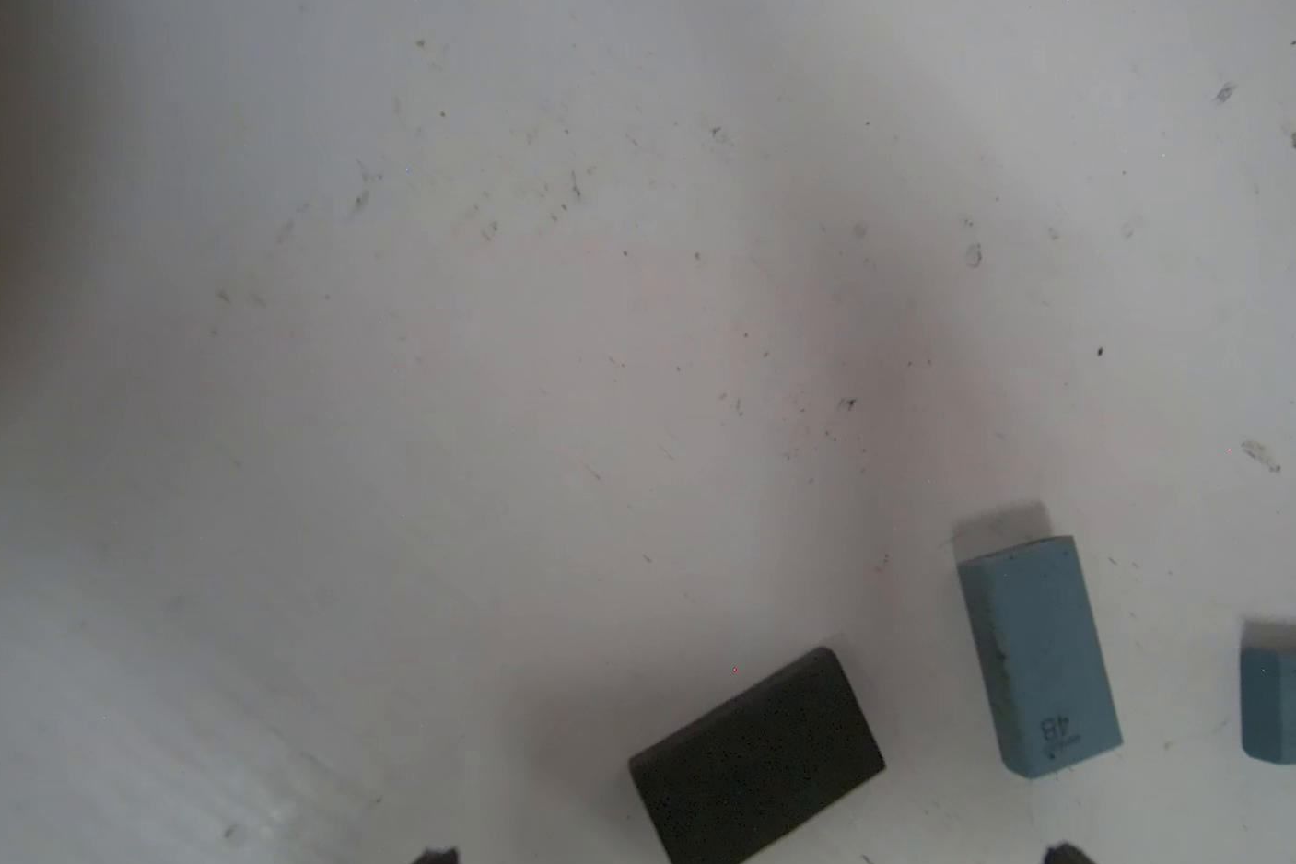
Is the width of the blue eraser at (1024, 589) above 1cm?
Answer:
yes
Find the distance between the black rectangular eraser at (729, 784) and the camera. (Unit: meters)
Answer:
0.116m
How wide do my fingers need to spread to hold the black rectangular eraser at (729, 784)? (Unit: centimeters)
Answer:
2.6cm
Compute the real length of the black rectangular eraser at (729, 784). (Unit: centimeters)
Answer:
4.4cm
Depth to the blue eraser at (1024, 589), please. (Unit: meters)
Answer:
0.132m
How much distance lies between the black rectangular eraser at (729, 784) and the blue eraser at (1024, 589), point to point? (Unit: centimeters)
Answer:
7.2cm
